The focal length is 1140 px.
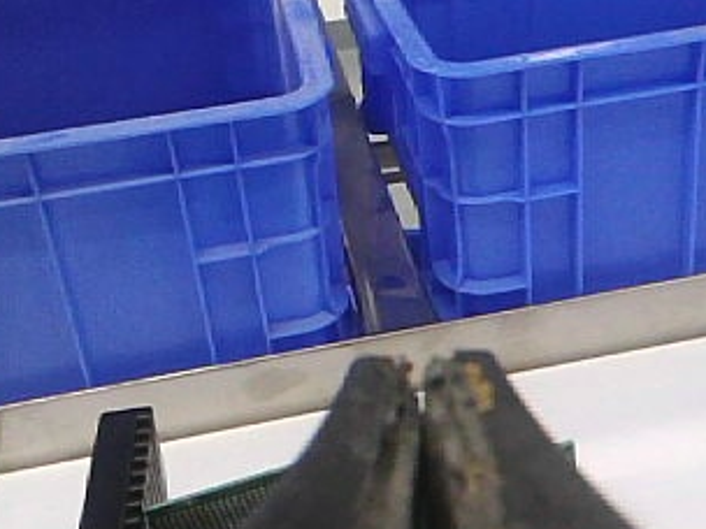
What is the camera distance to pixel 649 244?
622mm

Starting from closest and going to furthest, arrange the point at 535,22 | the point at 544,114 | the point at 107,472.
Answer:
1. the point at 107,472
2. the point at 544,114
3. the point at 535,22

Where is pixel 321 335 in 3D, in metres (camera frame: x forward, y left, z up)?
(0.622, 0.017, -0.038)

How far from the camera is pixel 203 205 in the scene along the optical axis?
0.561 m

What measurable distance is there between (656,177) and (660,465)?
15.2cm

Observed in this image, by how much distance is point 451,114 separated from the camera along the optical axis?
55.9 centimetres

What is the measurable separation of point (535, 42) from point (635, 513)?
1.492ft

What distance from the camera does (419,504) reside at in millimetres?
114

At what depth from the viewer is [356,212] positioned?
725 mm

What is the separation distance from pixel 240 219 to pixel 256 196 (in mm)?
15

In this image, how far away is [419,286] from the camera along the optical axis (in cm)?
64.9

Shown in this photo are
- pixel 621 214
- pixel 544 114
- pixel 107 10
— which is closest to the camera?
pixel 544 114

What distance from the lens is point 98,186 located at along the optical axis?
1.788ft

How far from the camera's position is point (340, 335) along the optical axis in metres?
0.625

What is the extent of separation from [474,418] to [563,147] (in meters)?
0.487

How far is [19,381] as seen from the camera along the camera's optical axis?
0.604 metres

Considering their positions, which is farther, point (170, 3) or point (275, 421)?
point (170, 3)

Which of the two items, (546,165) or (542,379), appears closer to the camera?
(546,165)

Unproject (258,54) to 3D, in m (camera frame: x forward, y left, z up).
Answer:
(0.833, 0.069, 0.155)

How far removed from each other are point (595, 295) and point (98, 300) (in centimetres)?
26.3

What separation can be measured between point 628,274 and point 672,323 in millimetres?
37

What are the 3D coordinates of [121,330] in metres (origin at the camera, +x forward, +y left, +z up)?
(0.596, 0.118, -0.033)

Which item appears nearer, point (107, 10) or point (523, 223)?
point (523, 223)
